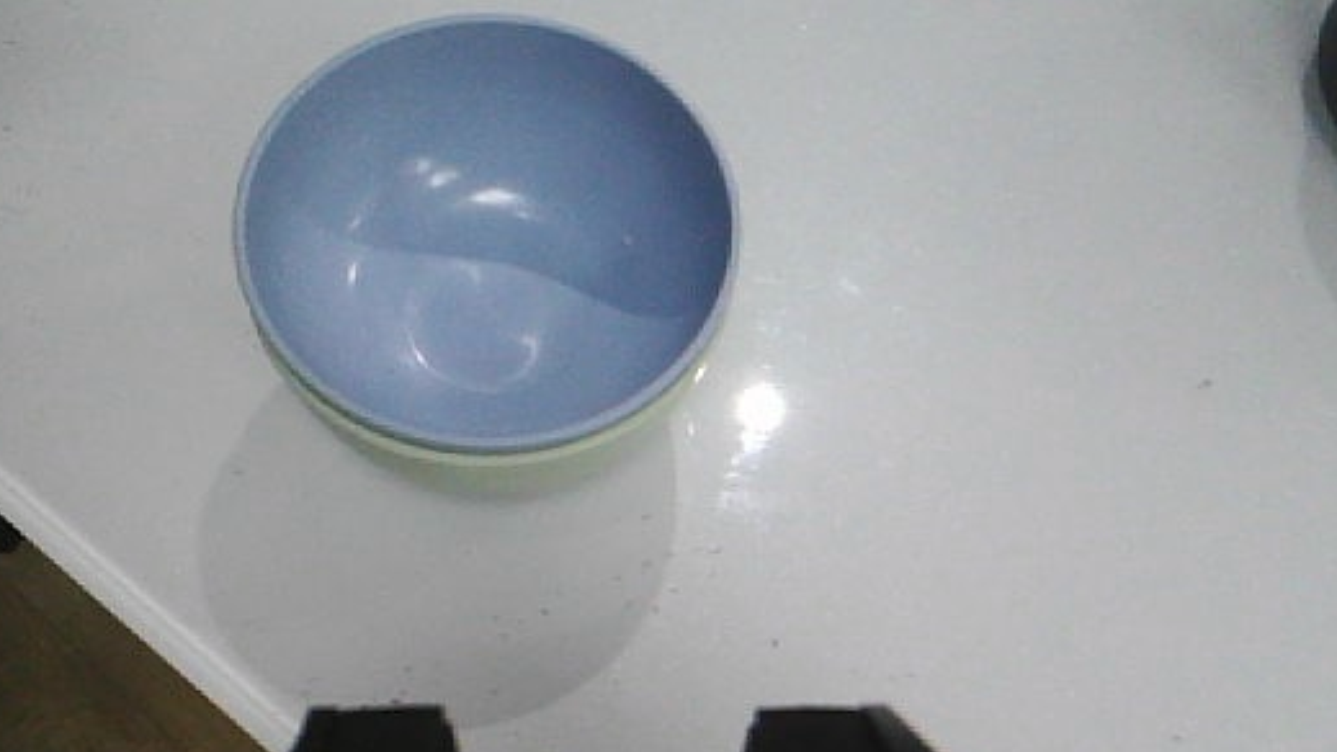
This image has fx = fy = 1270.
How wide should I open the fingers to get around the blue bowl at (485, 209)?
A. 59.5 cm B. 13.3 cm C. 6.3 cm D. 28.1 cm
B
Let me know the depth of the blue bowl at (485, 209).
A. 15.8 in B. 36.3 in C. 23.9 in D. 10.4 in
A
